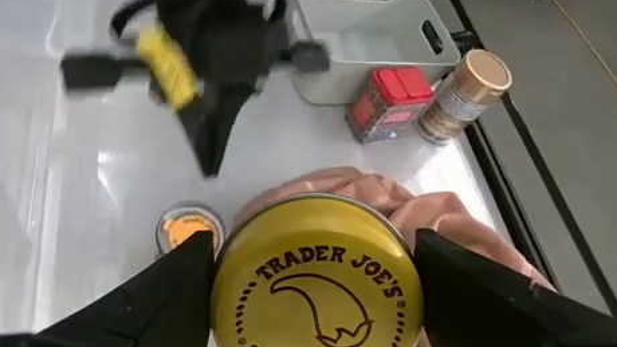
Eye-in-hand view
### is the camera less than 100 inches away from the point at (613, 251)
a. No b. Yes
b. Yes

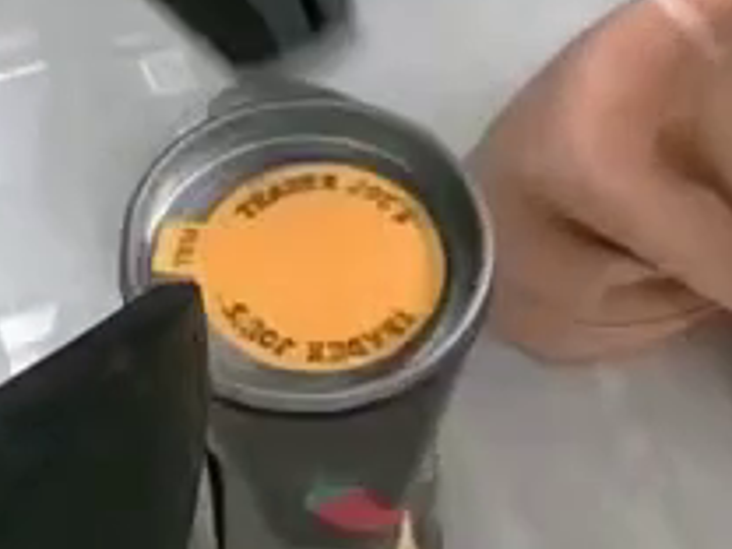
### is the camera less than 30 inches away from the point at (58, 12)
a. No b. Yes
b. Yes

